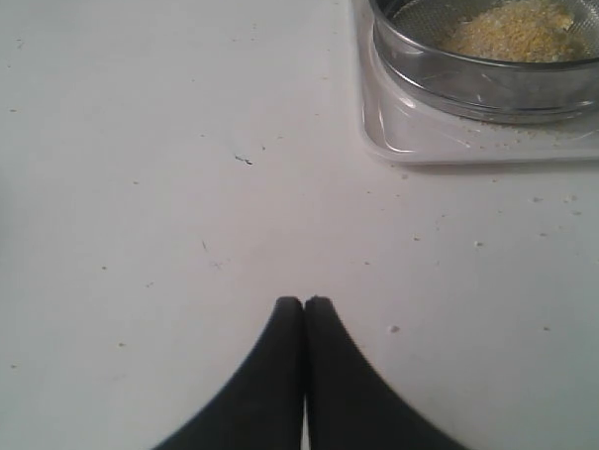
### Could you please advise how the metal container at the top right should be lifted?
Keep it level to avoid spills

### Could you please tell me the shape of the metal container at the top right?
Round, with a raised rim

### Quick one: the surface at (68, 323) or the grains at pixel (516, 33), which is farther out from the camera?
the grains at pixel (516, 33)

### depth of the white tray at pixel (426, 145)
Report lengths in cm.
around 31.2 cm

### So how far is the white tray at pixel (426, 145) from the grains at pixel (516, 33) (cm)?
around 11.0 cm

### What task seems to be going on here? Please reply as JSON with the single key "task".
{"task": "sifting yellowish grains"}

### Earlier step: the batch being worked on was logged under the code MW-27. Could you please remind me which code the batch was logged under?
The batch was logged under the code MW-27.

